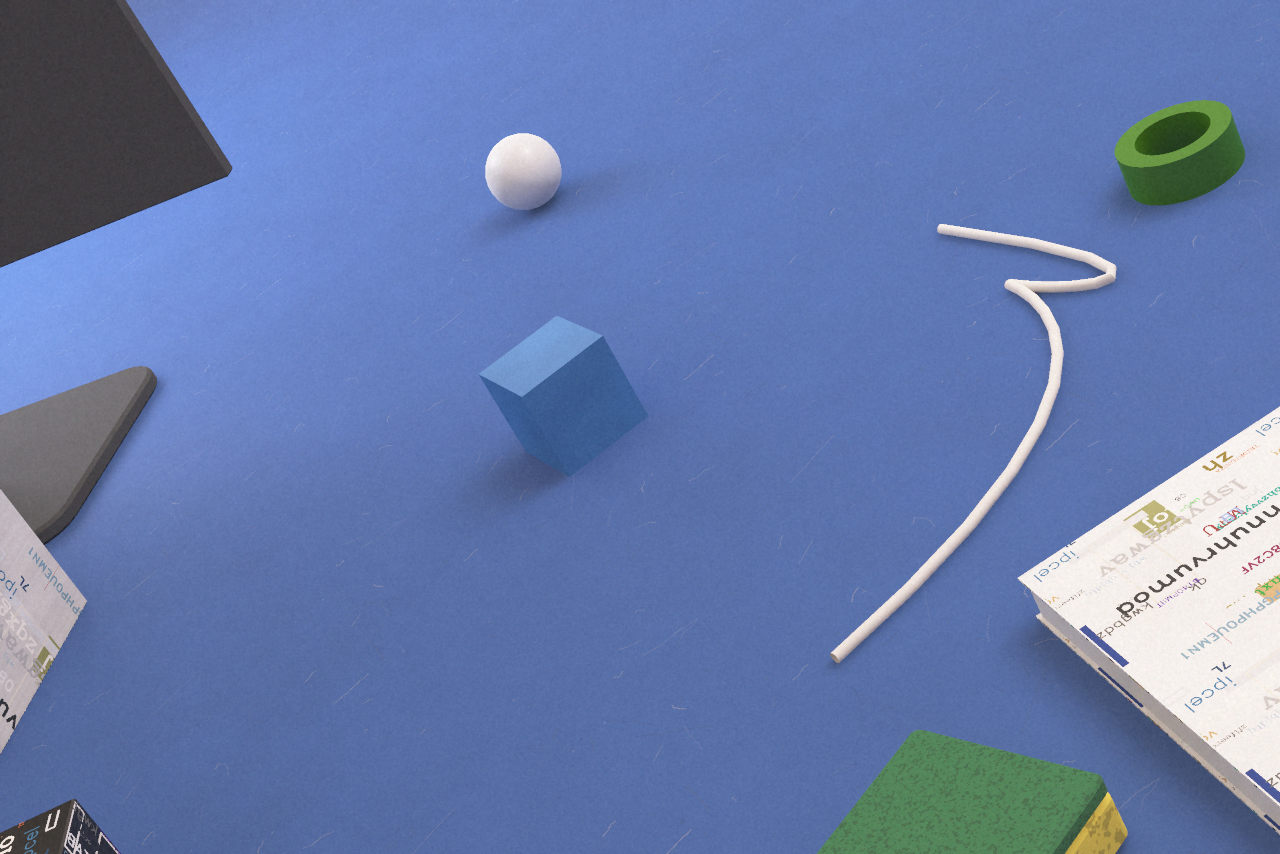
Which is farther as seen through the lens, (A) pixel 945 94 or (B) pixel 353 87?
(B) pixel 353 87

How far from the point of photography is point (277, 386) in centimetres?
110.3

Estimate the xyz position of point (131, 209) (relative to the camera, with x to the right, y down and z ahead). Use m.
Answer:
(-0.261, -0.112, 1.033)

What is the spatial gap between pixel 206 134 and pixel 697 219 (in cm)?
25.0

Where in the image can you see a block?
(564, 395)

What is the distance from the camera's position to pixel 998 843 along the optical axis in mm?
548

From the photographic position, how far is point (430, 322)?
1078 millimetres

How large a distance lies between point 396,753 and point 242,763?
0.267 ft

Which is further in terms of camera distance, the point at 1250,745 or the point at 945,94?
the point at 945,94

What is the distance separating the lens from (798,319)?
892mm

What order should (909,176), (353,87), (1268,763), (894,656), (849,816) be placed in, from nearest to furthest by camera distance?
(1268,763)
(849,816)
(894,656)
(909,176)
(353,87)

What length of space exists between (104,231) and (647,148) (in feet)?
1.764

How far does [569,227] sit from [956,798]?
0.582m

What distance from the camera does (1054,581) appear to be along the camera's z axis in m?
0.637

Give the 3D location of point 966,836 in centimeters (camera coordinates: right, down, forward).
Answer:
(9.0, 11.3, 55.6)

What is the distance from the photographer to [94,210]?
3.402 ft

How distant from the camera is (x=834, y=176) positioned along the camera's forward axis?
3.261 feet

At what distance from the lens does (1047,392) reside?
0.749 meters
